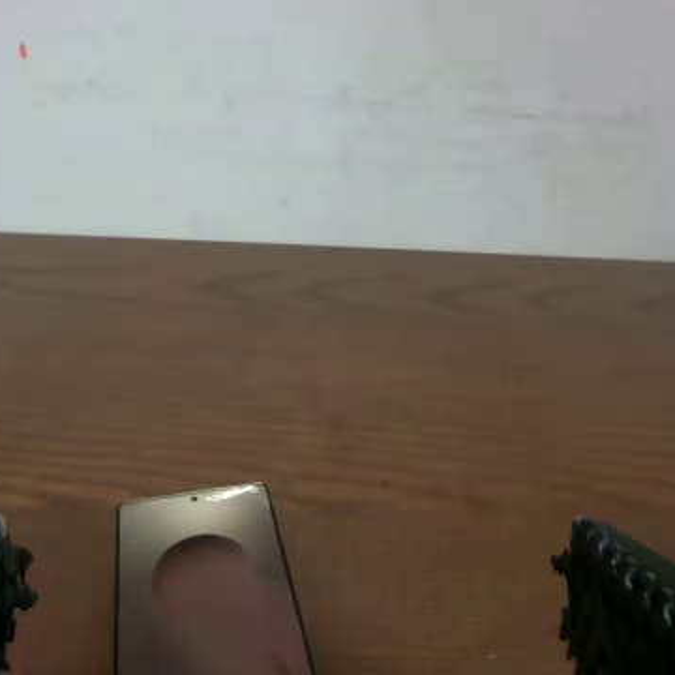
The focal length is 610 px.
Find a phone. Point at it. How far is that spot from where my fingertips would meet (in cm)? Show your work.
Where the fingertips would meet: pixel (300, 553), depth ≈ 9.5 cm
Phone: pixel (209, 619), depth ≈ 26.0 cm
Forward = object depth - fingertip depth = 26.0 - 9.5 = 16.5 cm
Right of the fingertips ≈ -4.1 cm
Down from the fingertips ≈ 8.7 cm
Straight-line distance = sqrt(forward^2 + right^2 + down^2) = sqrt(16.5^2 + (-4.1)^2 + 8.7^2) = 19.1 cm
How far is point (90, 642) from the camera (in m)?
0.248
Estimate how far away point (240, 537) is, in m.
0.298
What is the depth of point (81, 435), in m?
0.350
